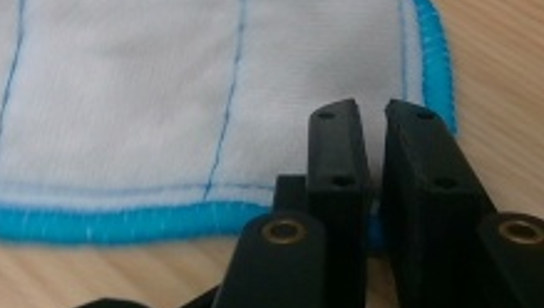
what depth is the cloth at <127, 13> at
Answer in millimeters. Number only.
117

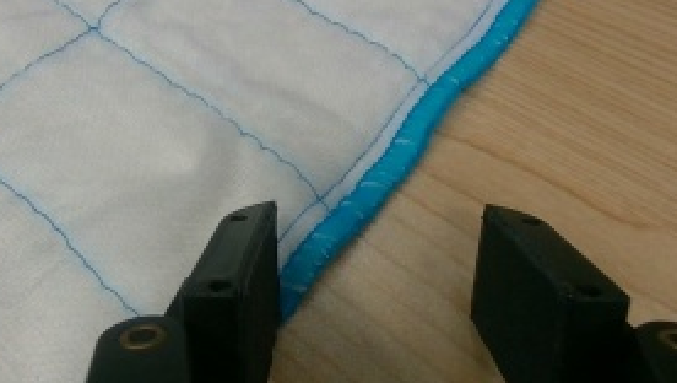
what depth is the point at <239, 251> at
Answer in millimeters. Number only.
77

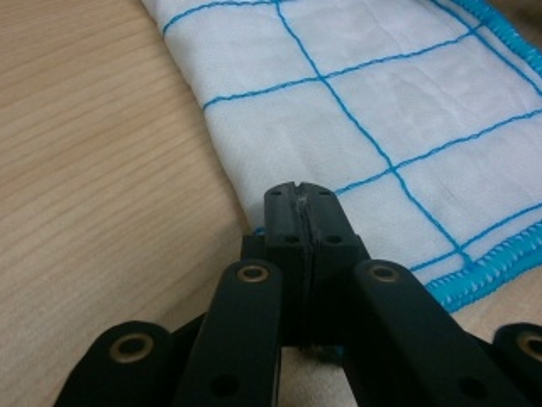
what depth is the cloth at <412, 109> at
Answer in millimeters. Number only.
150

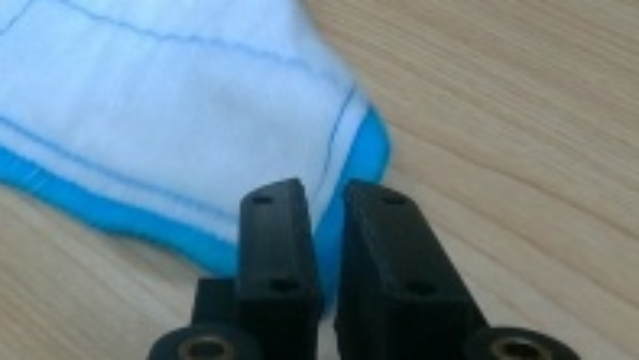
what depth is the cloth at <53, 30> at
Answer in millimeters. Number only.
159

